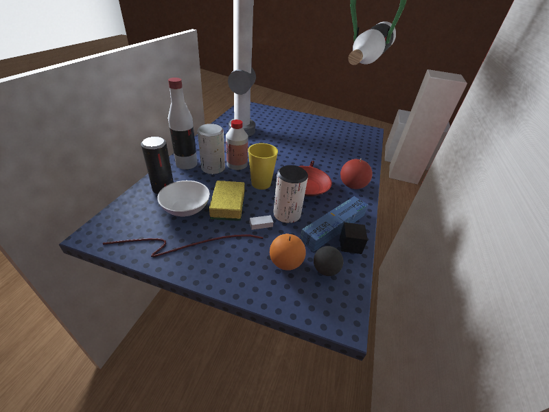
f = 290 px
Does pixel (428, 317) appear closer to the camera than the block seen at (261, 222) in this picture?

No

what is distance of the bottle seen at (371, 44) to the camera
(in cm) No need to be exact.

70 centimetres

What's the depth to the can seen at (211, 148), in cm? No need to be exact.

73 centimetres

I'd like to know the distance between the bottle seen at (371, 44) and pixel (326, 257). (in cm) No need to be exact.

54 centimetres

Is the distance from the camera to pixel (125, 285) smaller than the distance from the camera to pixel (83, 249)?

No

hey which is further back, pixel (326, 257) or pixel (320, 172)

Pixel (320, 172)

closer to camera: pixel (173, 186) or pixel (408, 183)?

Pixel (173, 186)

